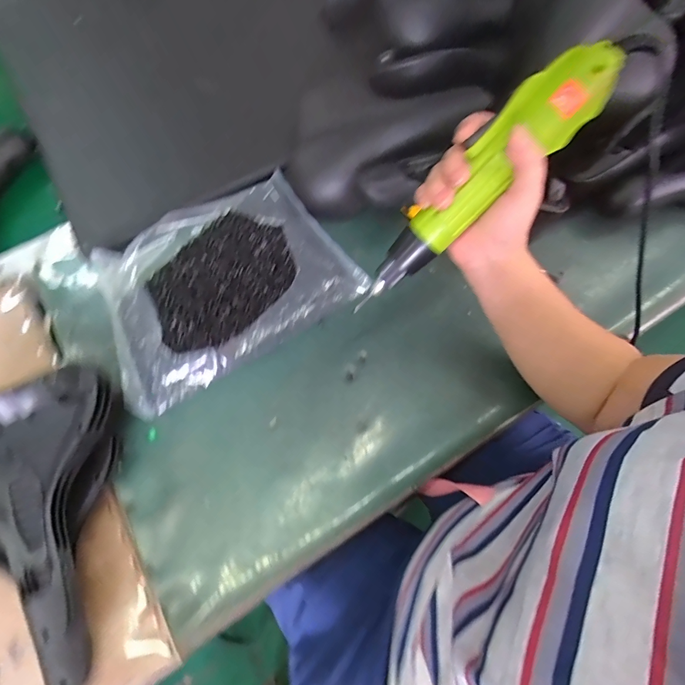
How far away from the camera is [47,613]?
34.6 cm

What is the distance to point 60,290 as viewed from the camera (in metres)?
0.520

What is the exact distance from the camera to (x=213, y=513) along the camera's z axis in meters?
0.416

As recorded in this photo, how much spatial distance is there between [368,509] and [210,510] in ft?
0.547

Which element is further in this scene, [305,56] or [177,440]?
[305,56]

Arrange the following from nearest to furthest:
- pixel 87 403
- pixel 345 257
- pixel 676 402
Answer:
pixel 676 402 → pixel 87 403 → pixel 345 257

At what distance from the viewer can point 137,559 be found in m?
0.400

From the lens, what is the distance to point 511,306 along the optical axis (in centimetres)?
36.3

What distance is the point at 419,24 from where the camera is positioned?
1.516 feet

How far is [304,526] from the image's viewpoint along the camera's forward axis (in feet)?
1.335

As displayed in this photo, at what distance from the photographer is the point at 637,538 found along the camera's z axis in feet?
0.674

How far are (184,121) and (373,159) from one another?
0.357 meters

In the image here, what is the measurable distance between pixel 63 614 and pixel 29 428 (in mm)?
176

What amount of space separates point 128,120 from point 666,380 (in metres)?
0.806

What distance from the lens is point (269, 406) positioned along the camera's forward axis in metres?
0.447

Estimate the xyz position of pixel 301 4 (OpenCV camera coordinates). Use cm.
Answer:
(-6.1, -49.5, 57.8)

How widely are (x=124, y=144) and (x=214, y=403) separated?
0.498 meters

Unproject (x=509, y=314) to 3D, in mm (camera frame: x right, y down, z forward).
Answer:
(156, -27, 368)

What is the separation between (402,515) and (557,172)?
0.480m

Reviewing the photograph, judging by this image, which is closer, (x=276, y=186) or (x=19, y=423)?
(x=19, y=423)

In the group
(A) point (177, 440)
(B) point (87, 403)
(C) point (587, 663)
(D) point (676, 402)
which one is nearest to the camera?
(C) point (587, 663)

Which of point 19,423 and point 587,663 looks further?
point 19,423

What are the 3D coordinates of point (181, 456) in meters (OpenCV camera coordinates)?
(-0.177, 0.126, 0.434)
